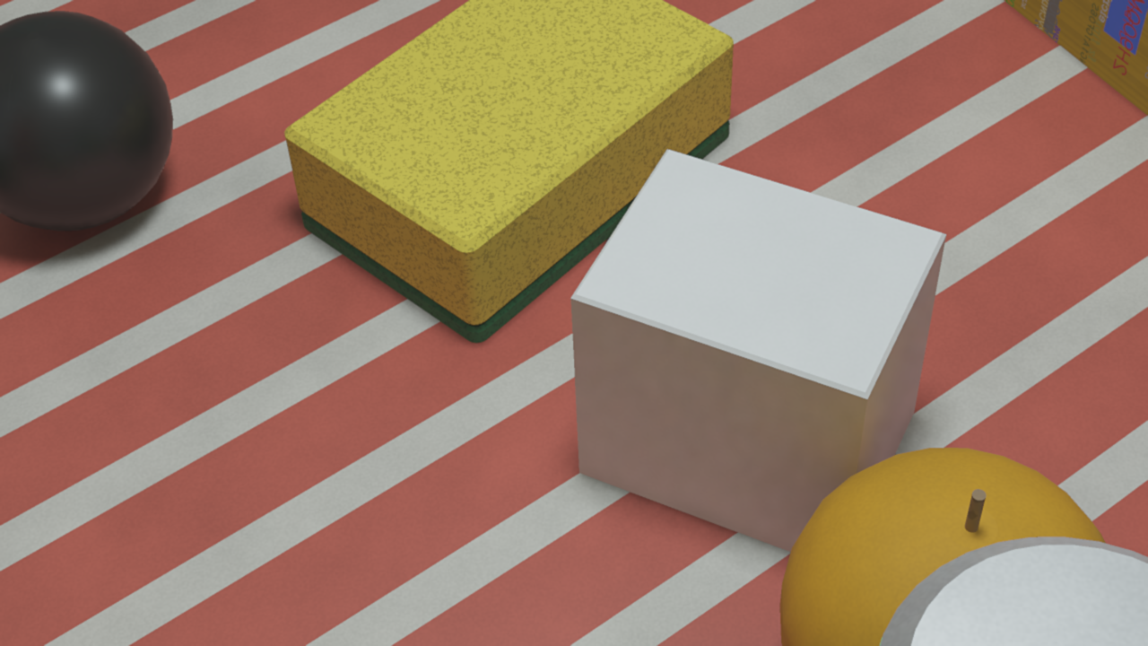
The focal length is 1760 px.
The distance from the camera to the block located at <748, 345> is 35.5cm.
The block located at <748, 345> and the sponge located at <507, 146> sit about 10.7cm from each other.
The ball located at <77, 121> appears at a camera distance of 43.2cm.
